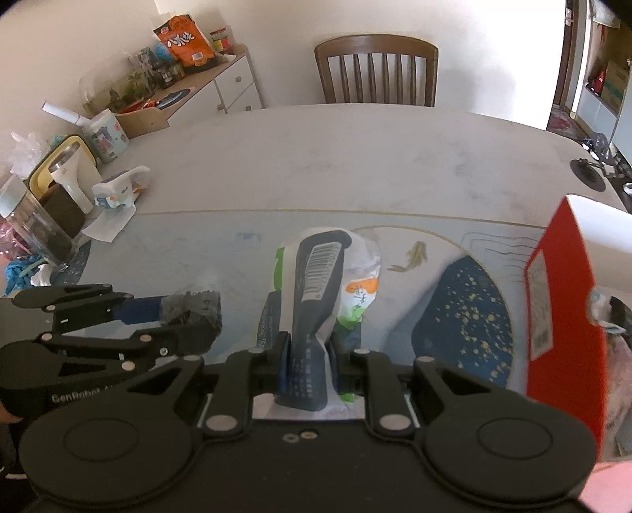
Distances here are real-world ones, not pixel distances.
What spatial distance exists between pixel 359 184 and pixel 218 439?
0.36 meters

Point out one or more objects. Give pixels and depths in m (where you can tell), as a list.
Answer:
- wooden chair [377,71]: 0.923 m
- red box [561,316]
- glass jar [36,229]

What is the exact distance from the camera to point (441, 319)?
25.0 cm

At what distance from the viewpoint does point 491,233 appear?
0.29 meters

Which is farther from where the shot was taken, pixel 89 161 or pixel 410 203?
pixel 89 161

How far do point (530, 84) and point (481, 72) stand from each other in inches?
9.00

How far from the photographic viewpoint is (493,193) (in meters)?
0.32

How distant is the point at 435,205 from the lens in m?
0.33

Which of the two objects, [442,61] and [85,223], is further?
[442,61]

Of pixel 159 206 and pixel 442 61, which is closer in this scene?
pixel 159 206

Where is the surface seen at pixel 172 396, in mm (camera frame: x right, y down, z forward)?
(-33, 31, 61)

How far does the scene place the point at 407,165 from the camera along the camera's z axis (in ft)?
1.24

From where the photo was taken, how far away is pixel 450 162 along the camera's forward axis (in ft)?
1.21

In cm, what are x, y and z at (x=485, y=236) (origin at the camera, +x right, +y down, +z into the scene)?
(20.0, -3.8, 29.0)

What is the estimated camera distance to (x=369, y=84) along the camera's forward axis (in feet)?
3.19

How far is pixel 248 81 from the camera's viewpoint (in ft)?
3.27

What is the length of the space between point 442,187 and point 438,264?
0.12 metres

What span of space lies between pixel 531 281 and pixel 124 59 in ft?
3.99
